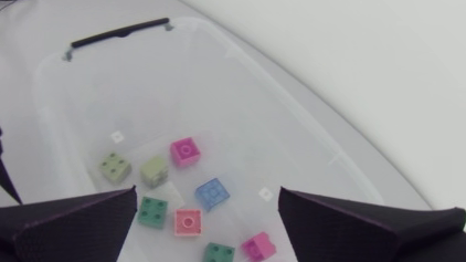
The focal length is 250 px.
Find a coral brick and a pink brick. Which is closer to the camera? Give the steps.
Coral brick: at (189, 223), depth ≈ 28.1 cm
Pink brick: at (186, 150), depth ≈ 34.3 cm
Compare the depths: 28.1 < 34.3
Closer: coral brick
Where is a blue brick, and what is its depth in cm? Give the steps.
Position in the image: (211, 195)
Opposite edges: (198, 202), (223, 186)
Apparent span = √((223 − 198)² + (202 − 186)²) = 30 px
True span ≈ 3.8 cm
Distance from the camera = focal length × true span ÷ apparent span = 250 × 3.8 ÷ 30 = 31.7 cm
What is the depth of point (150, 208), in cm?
28.2
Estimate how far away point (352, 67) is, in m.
0.422
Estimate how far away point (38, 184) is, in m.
0.285
